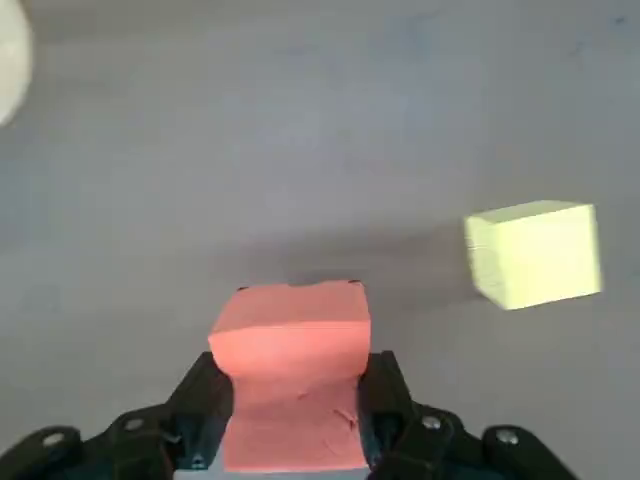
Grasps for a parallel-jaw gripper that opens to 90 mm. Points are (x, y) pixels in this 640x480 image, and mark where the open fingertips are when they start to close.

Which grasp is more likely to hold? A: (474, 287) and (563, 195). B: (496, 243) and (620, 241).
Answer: A

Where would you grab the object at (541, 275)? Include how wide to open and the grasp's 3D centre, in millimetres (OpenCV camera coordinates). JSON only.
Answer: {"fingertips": [[519, 310], [525, 189]], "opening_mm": 89, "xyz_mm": [145, 5, 280]}

